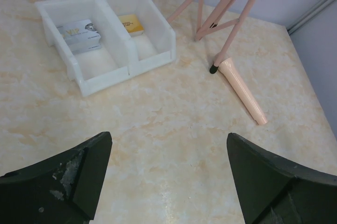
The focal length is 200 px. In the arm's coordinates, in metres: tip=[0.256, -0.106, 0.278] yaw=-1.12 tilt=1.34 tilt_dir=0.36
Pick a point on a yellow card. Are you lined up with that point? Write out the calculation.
Yellow card: at (132, 24)
Spot straight below the gripper: (113, 181)
Error right in the image ≈ -0.002 m
Error up in the image ≈ 0.368 m
Image right, in the arm's axes = (cos(yaw), sin(yaw)) = (cos(-1.12), sin(-1.12)) = (0.436, -0.900)
Image up, in the arm's axes = (-sin(yaw), cos(yaw)) = (0.900, 0.436)
Move = error right × image right + error up × image up = -0.002 × (0.436, -0.900) + 0.368 × (0.900, 0.436) = (0.330, 0.162) m
Target = tip + move = (0.256, -0.106) + (0.330, 0.162) = (0.586, 0.056) m
Distance to move = √(0.330² + 0.162²) = 0.368 m
Lined up (within 0.02 m)? 0.368 ≥ 0.02, so no
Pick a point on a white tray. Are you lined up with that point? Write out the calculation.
White tray: at (106, 78)
Spot straight below the gripper: (113, 181)
Error right in the image ≈ -0.042 m
Error up in the image ≈ 0.184 m
Image right, in the arm's axes = (cos(yaw), sin(yaw)) = (cos(-1.12), sin(-1.12)) = (0.436, -0.900)
Image up, in the arm's axes = (-sin(yaw), cos(yaw)) = (0.900, 0.436)
Move = error right × image right + error up × image up = -0.042 × (0.436, -0.900) + 0.184 × (0.900, 0.436) = (0.147, 0.118) m
Target = tip + move = (0.256, -0.106) + (0.147, 0.118) = (0.403, 0.012) m
Distance to move = √(0.147² + 0.118²) = 0.189 m
Lined up (within 0.02 m)? 0.189 ≥ 0.02, so no
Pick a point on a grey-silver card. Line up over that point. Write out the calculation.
Grey-silver card: at (78, 31)
Spot straight below the gripper: (113, 181)
Error right in the image ≈ -0.114 m
Error up in the image ≈ 0.294 m
Image right, in the arm's axes = (cos(yaw), sin(yaw)) = (cos(-1.12), sin(-1.12)) = (0.436, -0.900)
Image up, in the arm's axes = (-sin(yaw), cos(yaw)) = (0.900, 0.436)
Move = error right × image right + error up × image up = -0.114 × (0.436, -0.900) + 0.294 × (0.900, 0.436) = (0.215, 0.231) m
Target = tip + move = (0.256, -0.106) + (0.215, 0.231) = (0.471, 0.125) m
Distance to move = √(0.215² + 0.231²) = 0.316 m
Lined up already (within 0.02 m)? 0.316 ≥ 0.02, so no
